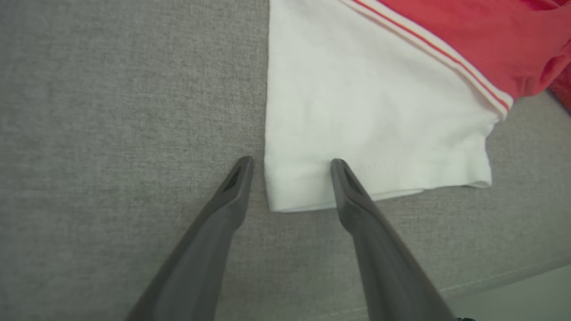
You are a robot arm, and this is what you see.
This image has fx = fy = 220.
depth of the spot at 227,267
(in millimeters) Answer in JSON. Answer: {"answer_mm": 90}
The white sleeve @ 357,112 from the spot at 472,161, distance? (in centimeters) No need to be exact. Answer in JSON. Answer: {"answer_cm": 8}
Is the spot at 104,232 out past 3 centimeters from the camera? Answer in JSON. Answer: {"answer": true}
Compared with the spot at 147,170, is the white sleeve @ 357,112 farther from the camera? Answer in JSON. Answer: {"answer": true}
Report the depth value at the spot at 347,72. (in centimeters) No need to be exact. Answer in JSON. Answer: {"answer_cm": 11}
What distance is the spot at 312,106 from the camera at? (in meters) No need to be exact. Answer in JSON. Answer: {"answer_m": 0.10}
